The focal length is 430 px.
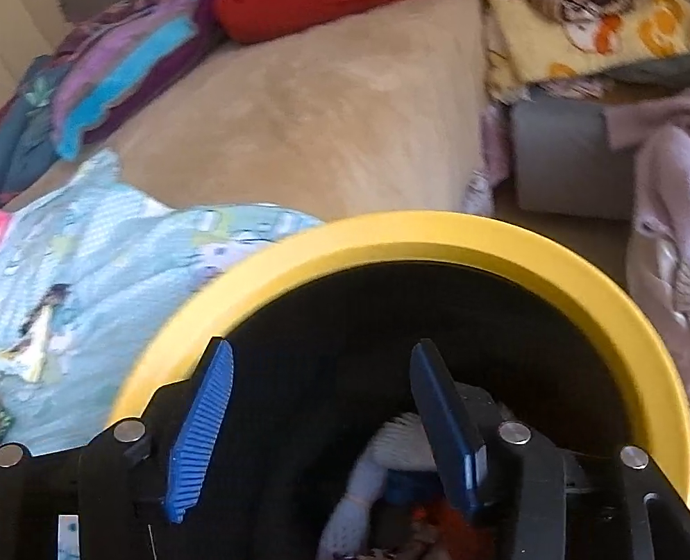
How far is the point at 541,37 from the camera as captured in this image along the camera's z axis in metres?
0.525

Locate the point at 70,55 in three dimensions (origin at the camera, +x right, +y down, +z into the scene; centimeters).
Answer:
(-90.3, -72.7, 104.3)

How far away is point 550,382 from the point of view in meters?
0.192

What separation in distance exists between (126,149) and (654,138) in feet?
2.392

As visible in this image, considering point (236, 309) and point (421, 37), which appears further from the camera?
point (421, 37)

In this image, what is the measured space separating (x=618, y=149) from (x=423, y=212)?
0.508 meters

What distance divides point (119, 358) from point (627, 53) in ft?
2.413

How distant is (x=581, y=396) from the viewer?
175 millimetres

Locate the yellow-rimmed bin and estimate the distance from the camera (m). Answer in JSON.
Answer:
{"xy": [652, 344], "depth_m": 0.144}

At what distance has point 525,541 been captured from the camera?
0.052 m

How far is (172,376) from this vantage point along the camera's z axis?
21.4 cm

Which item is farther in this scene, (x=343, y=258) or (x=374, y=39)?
(x=374, y=39)

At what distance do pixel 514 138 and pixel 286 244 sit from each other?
56.2cm

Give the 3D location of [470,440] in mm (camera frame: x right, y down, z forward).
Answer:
(25, 32, 78)

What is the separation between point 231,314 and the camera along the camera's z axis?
0.233m

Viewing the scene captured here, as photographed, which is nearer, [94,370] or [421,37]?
[94,370]

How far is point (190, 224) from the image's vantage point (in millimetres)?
332

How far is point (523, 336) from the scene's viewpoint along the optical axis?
20.6cm
